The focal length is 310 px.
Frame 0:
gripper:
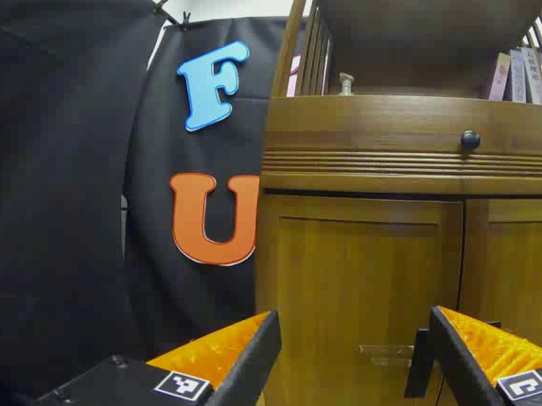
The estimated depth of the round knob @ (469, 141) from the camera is 29.4 centimeters.
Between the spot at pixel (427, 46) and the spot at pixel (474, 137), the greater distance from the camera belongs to the spot at pixel (427, 46).
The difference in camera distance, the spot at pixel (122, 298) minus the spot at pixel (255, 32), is -15.1 centimeters.
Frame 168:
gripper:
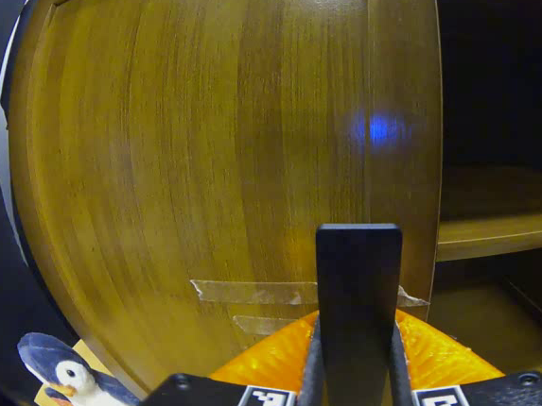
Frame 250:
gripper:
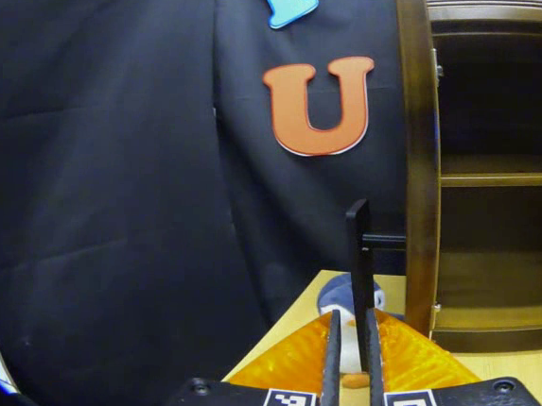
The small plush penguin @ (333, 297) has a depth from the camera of 37.1 centimeters.
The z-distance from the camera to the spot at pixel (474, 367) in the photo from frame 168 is 6.9 centimeters.
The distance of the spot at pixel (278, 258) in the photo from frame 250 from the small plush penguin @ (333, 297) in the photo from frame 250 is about 55.0 centimeters.
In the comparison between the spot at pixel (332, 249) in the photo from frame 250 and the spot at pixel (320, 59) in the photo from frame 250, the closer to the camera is the spot at pixel (320, 59) in the photo from frame 250.
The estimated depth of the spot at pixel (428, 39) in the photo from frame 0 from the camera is 59.5 centimeters.
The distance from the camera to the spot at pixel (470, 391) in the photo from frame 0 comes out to 6.7 centimeters.
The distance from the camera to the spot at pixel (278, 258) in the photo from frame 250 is 91.6 centimeters.
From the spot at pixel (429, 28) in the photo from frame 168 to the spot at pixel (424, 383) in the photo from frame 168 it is 15.2 centimeters.
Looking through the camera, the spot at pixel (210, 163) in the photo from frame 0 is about 86.5 centimeters away.
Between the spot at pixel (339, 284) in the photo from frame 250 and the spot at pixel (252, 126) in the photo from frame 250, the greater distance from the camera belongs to the spot at pixel (252, 126) in the photo from frame 250.
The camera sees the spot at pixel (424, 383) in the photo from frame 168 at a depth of 6.8 centimeters.
